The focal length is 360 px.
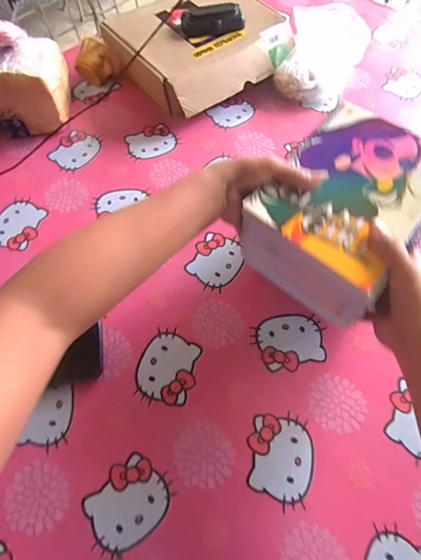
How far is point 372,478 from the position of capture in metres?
0.370

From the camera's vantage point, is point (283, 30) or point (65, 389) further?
point (283, 30)

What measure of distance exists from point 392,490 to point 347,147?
1.221 ft

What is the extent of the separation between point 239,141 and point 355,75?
0.270 meters

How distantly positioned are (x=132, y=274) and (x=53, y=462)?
0.788ft

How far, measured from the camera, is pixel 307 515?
36.0 cm

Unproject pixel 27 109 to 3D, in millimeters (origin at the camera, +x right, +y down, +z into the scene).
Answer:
(-285, -268, 588)

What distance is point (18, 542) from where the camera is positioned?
37.1 cm

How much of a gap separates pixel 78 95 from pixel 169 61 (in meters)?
0.201

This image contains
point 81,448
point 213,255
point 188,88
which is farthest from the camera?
point 188,88

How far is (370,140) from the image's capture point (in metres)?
0.382

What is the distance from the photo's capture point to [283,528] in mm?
357

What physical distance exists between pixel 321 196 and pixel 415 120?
1.322 ft

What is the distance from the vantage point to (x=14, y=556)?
14.40 inches

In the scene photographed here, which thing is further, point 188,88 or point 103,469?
point 188,88

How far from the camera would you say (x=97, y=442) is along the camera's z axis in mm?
407

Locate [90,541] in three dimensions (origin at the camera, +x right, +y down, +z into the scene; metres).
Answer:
(-0.117, 0.260, 0.366)

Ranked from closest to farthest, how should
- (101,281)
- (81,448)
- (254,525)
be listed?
(101,281), (254,525), (81,448)

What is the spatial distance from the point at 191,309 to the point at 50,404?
7.66 inches

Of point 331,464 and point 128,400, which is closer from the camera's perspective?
point 331,464

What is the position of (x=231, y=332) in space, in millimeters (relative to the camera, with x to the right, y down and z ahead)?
(28, 67, 454)

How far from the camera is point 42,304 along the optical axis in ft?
0.904

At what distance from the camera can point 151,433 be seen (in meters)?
0.408
